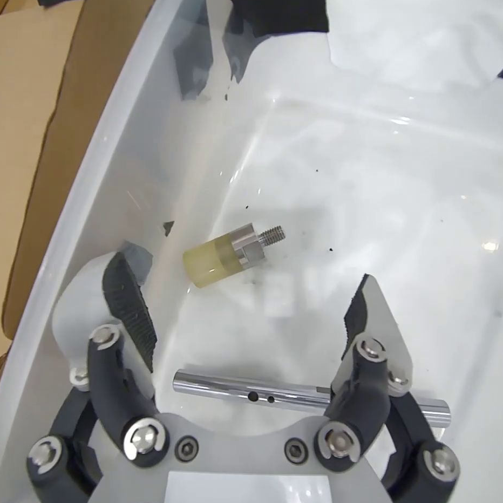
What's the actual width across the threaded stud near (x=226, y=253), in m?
0.025m
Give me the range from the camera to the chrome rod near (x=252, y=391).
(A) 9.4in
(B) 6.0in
B
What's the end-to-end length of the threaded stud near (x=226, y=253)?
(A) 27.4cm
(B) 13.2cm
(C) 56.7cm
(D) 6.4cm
D
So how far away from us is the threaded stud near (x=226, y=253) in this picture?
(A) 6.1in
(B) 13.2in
A
